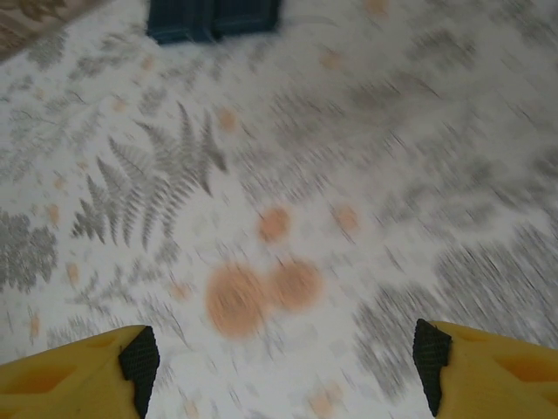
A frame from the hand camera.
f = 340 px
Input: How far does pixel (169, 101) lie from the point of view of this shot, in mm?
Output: The camera is 258 mm from pixel (169, 101).
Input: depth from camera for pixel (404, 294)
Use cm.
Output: The depth is 18.1 cm.
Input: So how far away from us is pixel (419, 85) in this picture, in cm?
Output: Somewhere near 18.9 cm.
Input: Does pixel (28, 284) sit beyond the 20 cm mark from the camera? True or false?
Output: True.
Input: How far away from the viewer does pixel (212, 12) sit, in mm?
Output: About 227 mm.
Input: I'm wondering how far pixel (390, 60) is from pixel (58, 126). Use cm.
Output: I'd say 28.7 cm.
